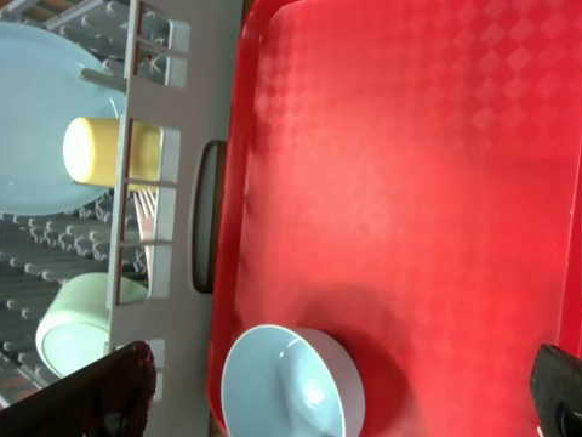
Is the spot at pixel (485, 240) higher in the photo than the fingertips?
Yes

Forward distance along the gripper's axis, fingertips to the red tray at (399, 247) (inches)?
6.8 in

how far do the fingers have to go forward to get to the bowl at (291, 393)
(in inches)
6.5 in

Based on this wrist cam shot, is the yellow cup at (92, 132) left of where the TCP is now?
Yes

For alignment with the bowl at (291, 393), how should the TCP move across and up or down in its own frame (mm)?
44 mm left, 198 mm down

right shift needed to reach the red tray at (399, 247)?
Yes

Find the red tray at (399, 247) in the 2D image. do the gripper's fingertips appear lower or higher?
Lower

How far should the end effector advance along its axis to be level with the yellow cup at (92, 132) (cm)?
25.0 cm

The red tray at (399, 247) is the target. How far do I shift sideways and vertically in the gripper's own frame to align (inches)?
1.5 in right, 2.5 in down

